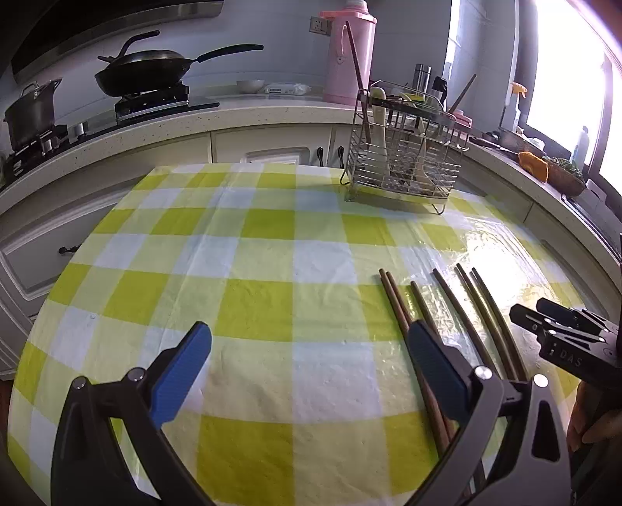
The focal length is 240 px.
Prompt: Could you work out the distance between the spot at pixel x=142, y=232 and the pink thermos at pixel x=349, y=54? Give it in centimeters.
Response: roughly 65.7 cm

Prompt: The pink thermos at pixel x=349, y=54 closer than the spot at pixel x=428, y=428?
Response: no

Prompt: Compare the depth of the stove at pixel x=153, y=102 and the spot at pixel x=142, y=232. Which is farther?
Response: the stove at pixel x=153, y=102

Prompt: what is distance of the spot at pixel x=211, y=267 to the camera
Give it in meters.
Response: roughly 0.206 m

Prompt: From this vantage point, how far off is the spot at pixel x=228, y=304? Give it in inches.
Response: roughly 7.1 in

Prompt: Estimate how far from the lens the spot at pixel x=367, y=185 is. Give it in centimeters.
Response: roughly 30.0 cm

